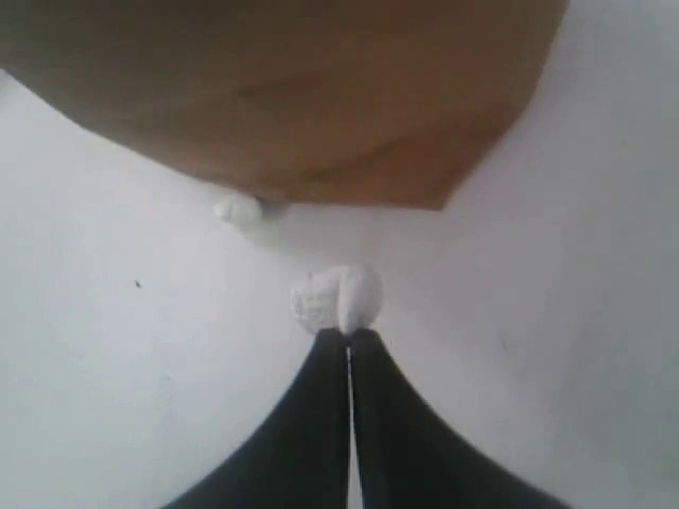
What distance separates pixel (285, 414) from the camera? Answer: 0.083 meters
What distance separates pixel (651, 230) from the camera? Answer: 0.229 meters
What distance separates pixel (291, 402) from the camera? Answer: 0.086 meters
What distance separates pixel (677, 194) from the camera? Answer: 0.232 meters
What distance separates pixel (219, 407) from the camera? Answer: 0.234 meters
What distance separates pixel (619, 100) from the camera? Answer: 0.247 meters
